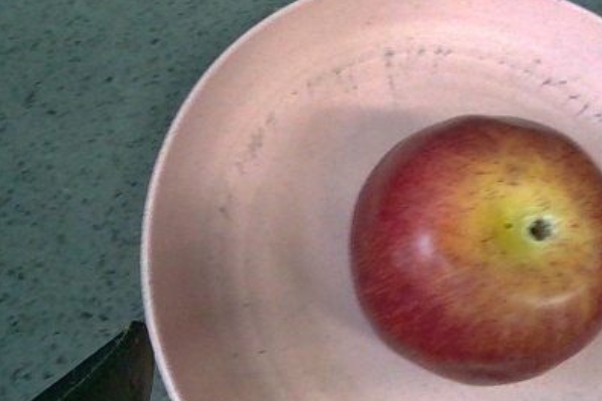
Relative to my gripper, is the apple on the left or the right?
Right!
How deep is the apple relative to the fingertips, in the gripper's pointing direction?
49 millimetres along the approach axis.
